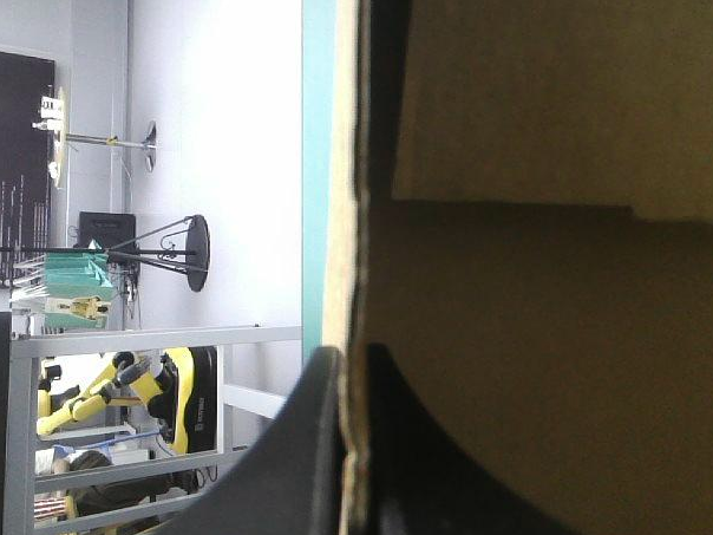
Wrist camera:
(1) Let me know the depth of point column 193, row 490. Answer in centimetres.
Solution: 293.2 cm.
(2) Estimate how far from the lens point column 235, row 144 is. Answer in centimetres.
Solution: 273.9 cm.
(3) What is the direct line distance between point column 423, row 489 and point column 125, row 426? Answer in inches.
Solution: 158.5 in.
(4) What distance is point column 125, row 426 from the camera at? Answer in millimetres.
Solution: 3703 mm.
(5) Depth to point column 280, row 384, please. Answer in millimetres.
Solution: 2292 mm.
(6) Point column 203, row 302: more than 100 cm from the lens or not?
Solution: Yes.
